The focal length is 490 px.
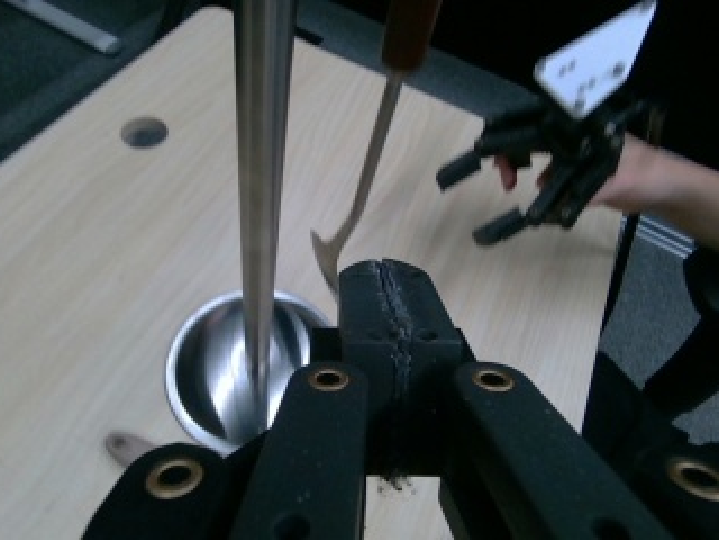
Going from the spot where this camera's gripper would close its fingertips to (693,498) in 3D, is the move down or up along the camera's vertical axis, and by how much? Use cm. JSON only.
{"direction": "down", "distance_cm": 1.7}

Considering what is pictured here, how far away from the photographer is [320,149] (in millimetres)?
552

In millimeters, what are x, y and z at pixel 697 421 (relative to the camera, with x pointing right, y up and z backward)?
(803, -361, -1189)

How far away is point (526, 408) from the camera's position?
0.217ft

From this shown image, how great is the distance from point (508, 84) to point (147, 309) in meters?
1.57

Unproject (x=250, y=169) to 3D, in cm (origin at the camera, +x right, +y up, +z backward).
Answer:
(-4.5, 4.1, -20.0)

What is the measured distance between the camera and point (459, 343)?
0.08 metres

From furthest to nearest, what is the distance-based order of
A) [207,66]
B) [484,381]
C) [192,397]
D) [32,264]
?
[207,66] → [32,264] → [192,397] → [484,381]

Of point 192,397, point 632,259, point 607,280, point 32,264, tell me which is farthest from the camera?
point 632,259

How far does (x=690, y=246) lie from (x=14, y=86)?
2.06 m

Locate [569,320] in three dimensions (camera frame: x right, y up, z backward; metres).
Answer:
(0.206, -0.050, -0.488)

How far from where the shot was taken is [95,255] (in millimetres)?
434

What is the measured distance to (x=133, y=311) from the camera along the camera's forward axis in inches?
16.23

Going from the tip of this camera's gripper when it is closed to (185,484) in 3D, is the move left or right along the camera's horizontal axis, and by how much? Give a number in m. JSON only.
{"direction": "left", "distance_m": 0.024}

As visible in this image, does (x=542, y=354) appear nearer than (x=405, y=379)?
No

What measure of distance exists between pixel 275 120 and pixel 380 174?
1.221ft

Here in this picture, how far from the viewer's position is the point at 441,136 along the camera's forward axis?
1.955 ft

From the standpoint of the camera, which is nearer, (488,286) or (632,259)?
(488,286)

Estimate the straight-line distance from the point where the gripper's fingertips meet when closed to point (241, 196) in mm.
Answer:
125

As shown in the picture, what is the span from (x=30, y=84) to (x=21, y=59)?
124mm

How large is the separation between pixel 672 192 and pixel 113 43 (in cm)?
166.9

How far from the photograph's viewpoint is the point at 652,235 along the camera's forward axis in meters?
1.47

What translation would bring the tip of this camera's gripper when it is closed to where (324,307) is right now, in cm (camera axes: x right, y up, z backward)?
(-3.7, -2.7, -33.5)

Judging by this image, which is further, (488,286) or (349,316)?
(488,286)

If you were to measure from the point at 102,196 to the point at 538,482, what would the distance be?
506 mm

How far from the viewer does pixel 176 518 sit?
1.93 inches

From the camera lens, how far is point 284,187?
20.25 inches
